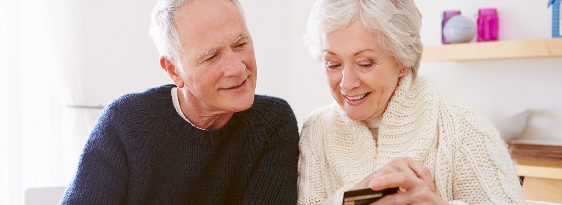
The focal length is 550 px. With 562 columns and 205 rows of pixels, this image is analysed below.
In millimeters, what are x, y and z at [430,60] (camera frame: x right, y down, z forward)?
(849, -236, 3109)

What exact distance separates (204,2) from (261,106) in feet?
1.12

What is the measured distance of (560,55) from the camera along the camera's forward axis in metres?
2.67

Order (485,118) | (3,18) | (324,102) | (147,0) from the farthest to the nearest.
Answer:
(324,102) > (147,0) > (3,18) > (485,118)

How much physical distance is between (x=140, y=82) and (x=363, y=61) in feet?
7.49

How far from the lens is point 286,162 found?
145cm

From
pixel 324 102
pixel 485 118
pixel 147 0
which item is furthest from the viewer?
pixel 324 102

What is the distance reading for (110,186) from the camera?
1383 millimetres

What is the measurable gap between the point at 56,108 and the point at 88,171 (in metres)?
1.75

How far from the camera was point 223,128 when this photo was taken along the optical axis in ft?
4.89

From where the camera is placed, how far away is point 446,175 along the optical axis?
1.31 metres

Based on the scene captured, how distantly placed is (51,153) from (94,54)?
1.96ft

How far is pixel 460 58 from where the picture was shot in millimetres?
2994

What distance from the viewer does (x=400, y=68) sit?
144 centimetres

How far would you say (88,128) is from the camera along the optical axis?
121 inches

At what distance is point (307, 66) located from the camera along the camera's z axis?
4199 millimetres

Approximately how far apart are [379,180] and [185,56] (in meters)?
0.57

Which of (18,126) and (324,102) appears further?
(324,102)

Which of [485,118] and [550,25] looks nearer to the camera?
[485,118]

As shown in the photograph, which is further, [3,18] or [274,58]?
[274,58]

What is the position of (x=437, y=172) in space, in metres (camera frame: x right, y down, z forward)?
(0.37, 0.17, 1.32)

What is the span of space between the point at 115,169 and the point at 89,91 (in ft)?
6.07

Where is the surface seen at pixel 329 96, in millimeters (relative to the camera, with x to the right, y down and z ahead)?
(358, -43, 4023)
